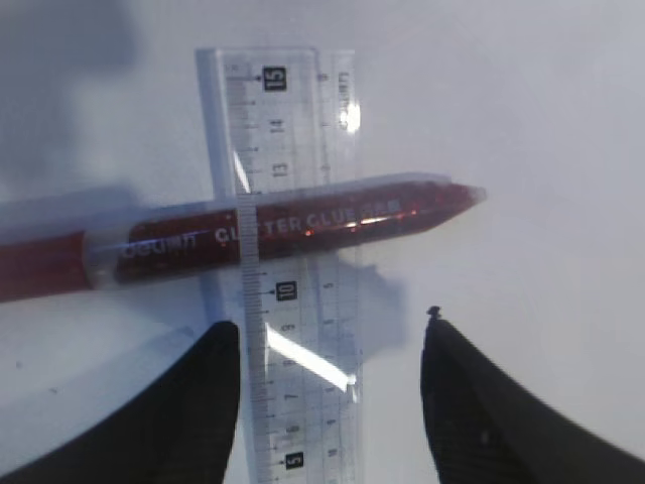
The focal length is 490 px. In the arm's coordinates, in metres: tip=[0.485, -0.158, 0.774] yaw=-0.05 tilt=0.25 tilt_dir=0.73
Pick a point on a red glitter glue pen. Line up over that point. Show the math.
Red glitter glue pen: at (333, 217)
Spot straight below the gripper: (325, 340)
Offset right in the picture ≈ 0.000 m
Offset up in the picture ≈ 0.033 m
Picture right, in the arm's axes = (cos(yaw), sin(yaw)) = (cos(-0.05), sin(-0.05)) = (0.999, -0.050)
Picture up, in the arm's axes = (-sin(yaw), cos(yaw)) = (0.050, 0.999)
Move = offset right · picture right + offset up · picture up = 0.000 · (0.999, -0.050) + 0.033 · (0.050, 0.999) = (0.002, 0.033) m
New position = tip + move = (0.485, -0.158) + (0.002, 0.033) = (0.487, -0.125) m
Distance to move = √(0.002² + 0.033²) = 0.033 m
Lined up to begin with (within 0.02 m)? 0.033 ≥ 0.02, so no
